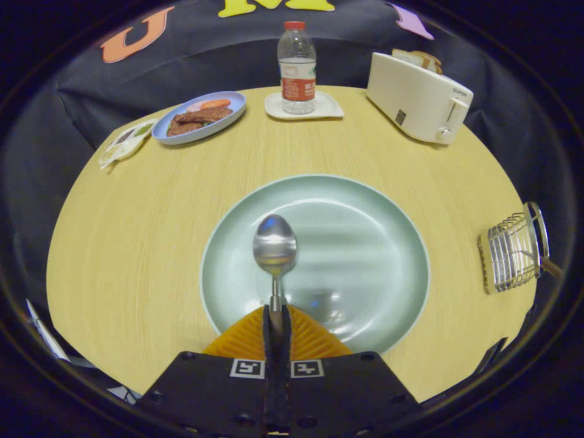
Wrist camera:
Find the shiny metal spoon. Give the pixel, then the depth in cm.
<275, 246>, 16.4 cm

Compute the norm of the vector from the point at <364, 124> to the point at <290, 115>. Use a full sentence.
The distance from the point at <364, 124> to the point at <290, 115> is 13.6 cm.

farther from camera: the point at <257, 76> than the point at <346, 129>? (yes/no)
Yes

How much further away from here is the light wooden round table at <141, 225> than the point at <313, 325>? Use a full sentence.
The depth of the light wooden round table at <141, 225> exceeds that of the point at <313, 325> by 9.1 cm.

